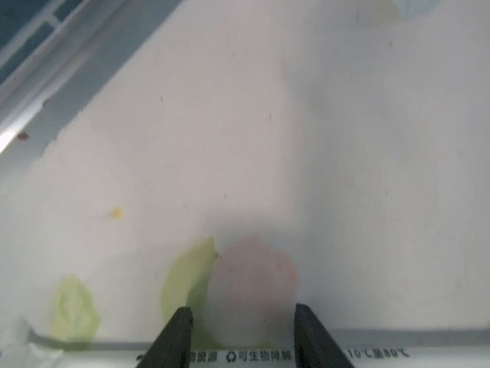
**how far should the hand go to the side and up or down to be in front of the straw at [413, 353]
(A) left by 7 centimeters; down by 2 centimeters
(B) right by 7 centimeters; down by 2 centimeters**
(B) right by 7 centimeters; down by 2 centimeters

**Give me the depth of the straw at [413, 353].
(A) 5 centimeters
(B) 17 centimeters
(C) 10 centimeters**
(C) 10 centimeters

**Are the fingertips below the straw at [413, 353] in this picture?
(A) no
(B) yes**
(A) no

